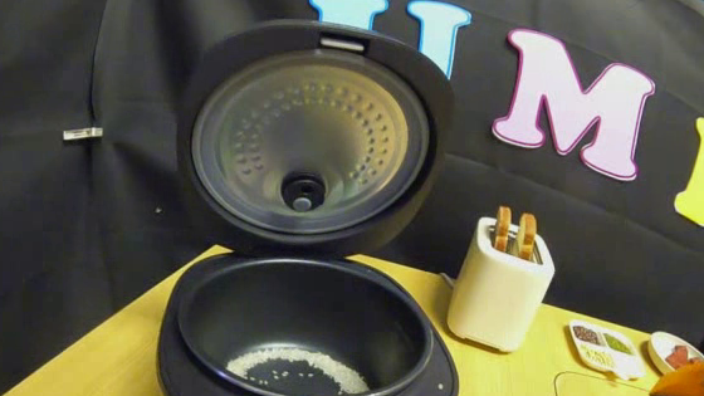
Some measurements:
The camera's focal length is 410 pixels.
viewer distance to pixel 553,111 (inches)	30.2
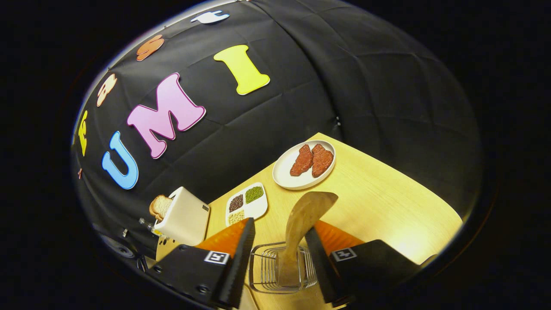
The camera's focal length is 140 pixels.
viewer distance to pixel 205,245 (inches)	3.0
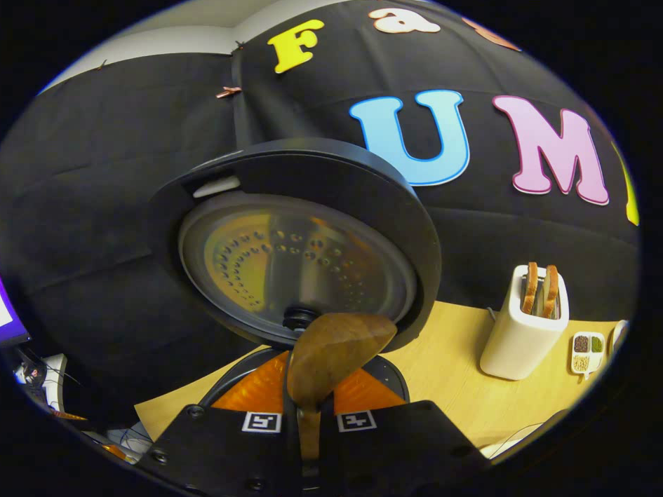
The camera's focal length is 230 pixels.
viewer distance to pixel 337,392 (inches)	3.3
